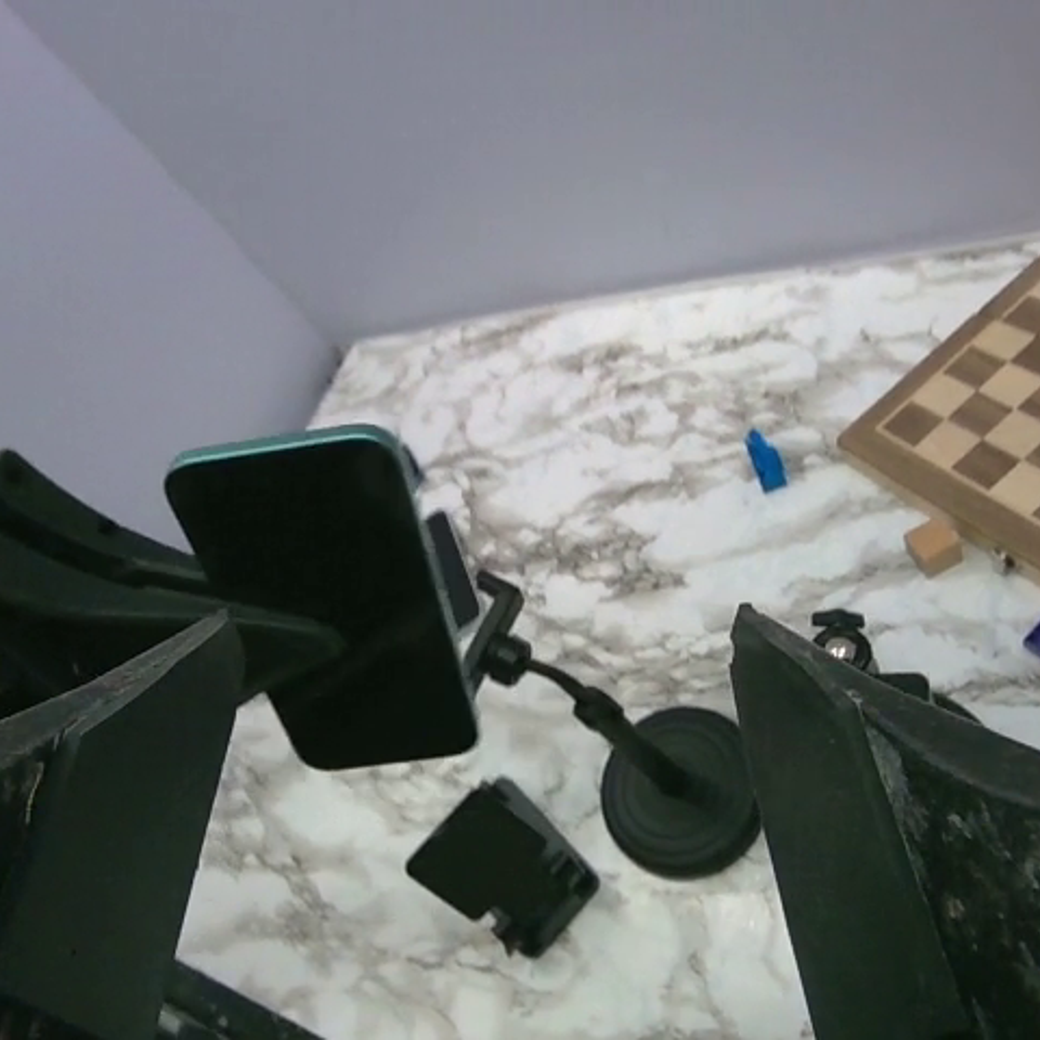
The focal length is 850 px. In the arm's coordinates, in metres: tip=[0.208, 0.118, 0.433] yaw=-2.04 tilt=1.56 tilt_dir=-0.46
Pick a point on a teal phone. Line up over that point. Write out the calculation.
Teal phone: at (304, 525)
Going straight down, the gripper lands at: (895, 1015)
Gap right in the picture ≈ -0.083 m
Gap up in the picture ≈ 0.081 m
Picture right, in the arm's axes = (cos(yaw), sin(yaw)) = (cos(-2.04), sin(-2.04)) = (-0.452, -0.892)
Picture up, in the arm's axes = (-sin(yaw), cos(yaw)) = (0.892, -0.452)
Move = gap right · picture right + gap up · picture up = -0.083 · (-0.452, -0.892) + 0.081 · (0.892, -0.452) = (0.110, 0.037) m
New position = tip + move = (0.208, 0.118) + (0.110, 0.037) = (0.318, 0.155) m
Length of the move = √(0.110² + 0.037²) = 0.116 m
Lined up before moving (within 0.02 m)? 0.116 ≥ 0.02, so no
